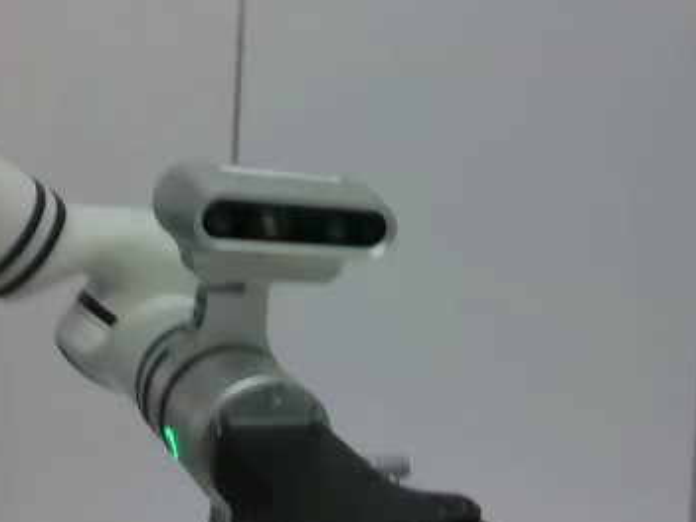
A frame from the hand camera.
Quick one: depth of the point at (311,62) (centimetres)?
Somewhere near 88.3 centimetres.

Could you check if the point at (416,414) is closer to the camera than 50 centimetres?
No.

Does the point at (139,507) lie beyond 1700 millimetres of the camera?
No.

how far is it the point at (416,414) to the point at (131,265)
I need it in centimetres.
Approximately 39.3 centimetres.

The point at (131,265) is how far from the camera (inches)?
23.8 inches, roughly.

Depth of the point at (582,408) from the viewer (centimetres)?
Approximately 99.1 centimetres.

